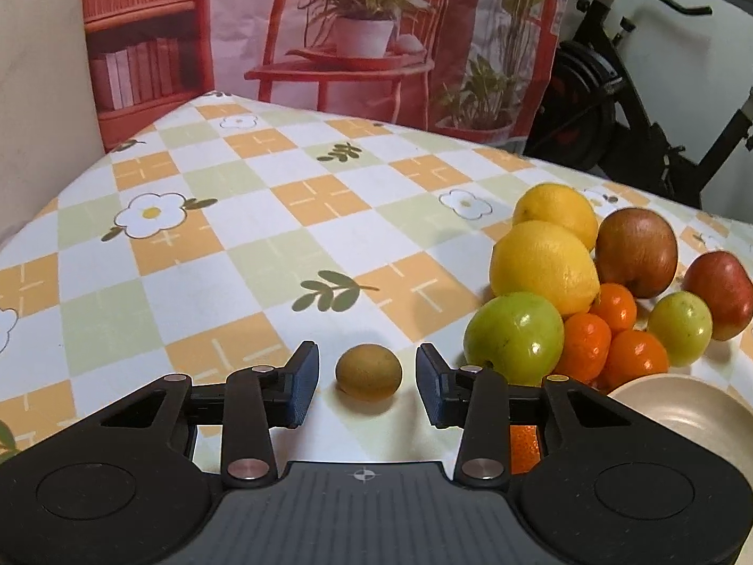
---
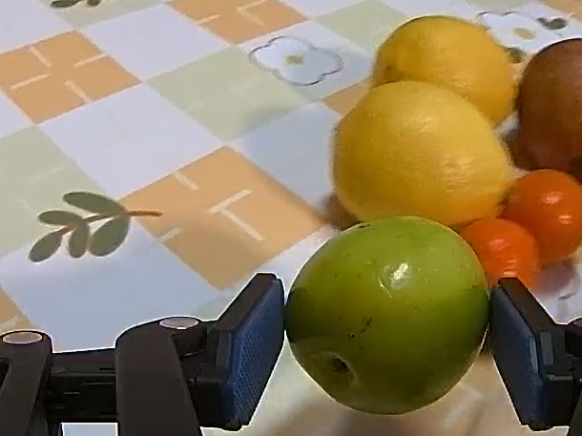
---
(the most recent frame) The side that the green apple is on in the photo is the right.
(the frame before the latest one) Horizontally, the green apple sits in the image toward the right.
